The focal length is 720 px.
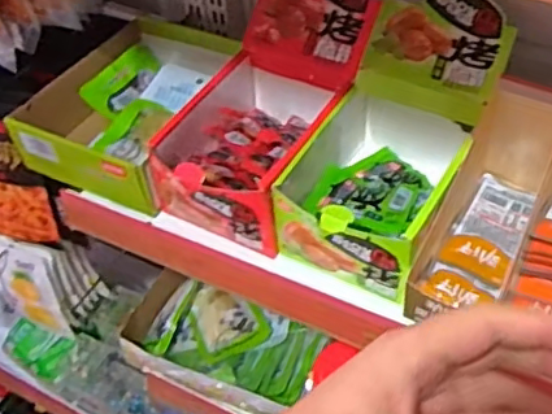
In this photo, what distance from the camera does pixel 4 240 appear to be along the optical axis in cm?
98.9

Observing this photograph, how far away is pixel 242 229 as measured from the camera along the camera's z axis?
2.034 feet

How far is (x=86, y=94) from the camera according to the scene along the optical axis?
77.1cm

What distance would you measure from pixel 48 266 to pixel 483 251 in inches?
24.22

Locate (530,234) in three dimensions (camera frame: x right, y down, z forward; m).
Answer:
(0.201, 0.021, 0.556)

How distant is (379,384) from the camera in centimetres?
27.8

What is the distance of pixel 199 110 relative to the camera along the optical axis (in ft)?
2.202

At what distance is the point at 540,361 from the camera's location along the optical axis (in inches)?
12.02

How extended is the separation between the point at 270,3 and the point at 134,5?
251mm

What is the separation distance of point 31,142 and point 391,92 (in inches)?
13.32

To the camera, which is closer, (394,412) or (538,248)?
(394,412)

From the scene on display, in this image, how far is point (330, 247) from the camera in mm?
570

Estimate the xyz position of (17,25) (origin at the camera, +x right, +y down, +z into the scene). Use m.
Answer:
(-0.237, -0.169, 0.684)

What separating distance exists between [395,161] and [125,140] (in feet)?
0.891

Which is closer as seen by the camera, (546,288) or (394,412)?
(394,412)

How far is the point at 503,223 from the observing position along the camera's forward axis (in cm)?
63.3

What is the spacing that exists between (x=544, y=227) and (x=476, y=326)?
0.294 meters

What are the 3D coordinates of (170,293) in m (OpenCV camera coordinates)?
(-0.134, 0.112, 0.960)

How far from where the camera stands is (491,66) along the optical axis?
2.005ft

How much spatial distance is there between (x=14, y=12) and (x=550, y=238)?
51.2 centimetres
